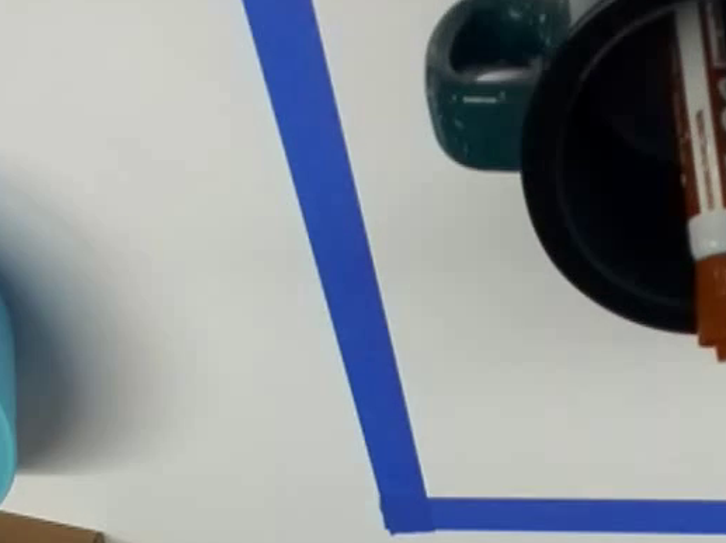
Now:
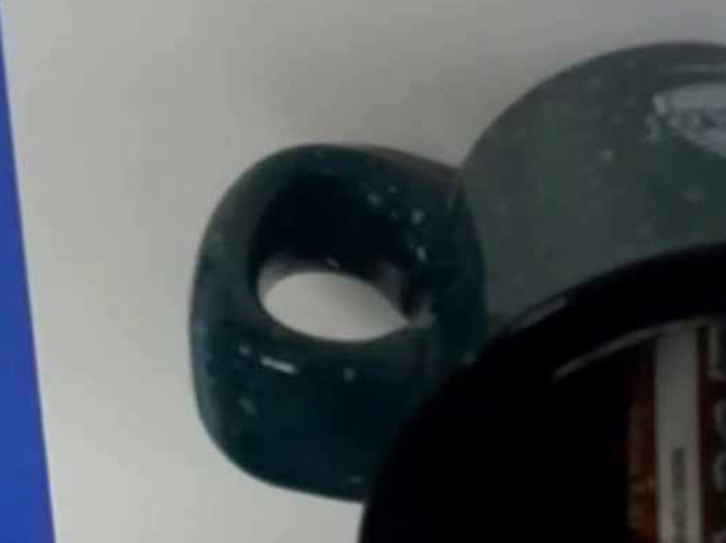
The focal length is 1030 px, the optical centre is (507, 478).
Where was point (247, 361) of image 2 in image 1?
[456, 101]
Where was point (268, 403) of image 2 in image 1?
[469, 121]
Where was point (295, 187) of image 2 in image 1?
[473, 16]
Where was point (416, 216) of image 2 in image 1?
[542, 18]
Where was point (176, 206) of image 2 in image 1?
[414, 55]
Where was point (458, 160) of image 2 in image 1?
out of view
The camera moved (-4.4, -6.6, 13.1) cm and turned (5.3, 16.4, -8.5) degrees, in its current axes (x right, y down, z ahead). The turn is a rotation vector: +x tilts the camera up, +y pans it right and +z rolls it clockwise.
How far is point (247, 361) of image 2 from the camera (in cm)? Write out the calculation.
Same point in image 1: (456, 101)
Lens distortion: small
With the camera's turn undone = (456, 101) rotated by (-5.3, -16.4, 8.5) degrees = (207, 165)
Parallax in y = 165 - 361 = -196 px
Pixels from centre = 165 - 478 = -313 px
Depth = (focal length × move down - pixels from centre × move ahead) / parallax = (1030 × (-6.6) - (-313) × 13.1) / (-196) = (-6798 - (-4100.3)) / (-196) = -2697.7 / (-196) = 13.8 cm
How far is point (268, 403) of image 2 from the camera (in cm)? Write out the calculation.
Same point in image 1: (469, 121)
Lens distortion: small
With the camera's turn undone = (469, 121) rotated by (-5.3, -16.4, 8.5) degrees = (217, 188)
Parallax in y = 188 - 403 = -215 px
Pixels from centre = 188 - 478 = -290 px
Depth = (focal length × move down - pixels from centre × move ahead) / parallax = (1030 × (-6.6) - (-290) × 13.1) / (-215) = (-6798 - (-3799)) / (-215) = -2999 / (-215) = 13.9 cm
